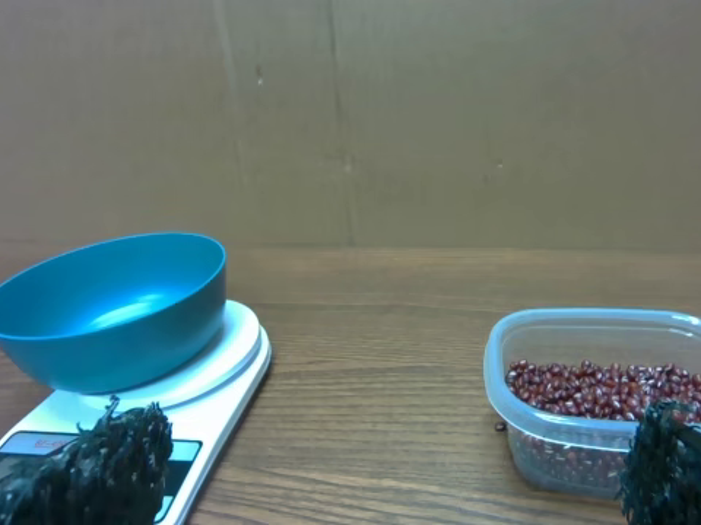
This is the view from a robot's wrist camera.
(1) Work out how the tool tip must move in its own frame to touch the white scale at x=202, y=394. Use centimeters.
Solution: 15.0 centimetres to the left, then 16.3 centimetres down, then 20.2 centimetres forward
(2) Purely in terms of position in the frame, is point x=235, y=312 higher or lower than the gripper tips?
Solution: higher
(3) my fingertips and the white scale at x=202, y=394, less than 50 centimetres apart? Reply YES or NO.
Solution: YES
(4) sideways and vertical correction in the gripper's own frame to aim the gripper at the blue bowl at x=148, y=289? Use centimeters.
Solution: 24.1 centimetres to the left, then 13.6 centimetres down
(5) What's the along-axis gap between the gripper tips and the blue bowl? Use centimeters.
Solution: roughly 31.4 centimetres
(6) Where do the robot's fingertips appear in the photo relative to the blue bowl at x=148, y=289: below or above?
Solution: below
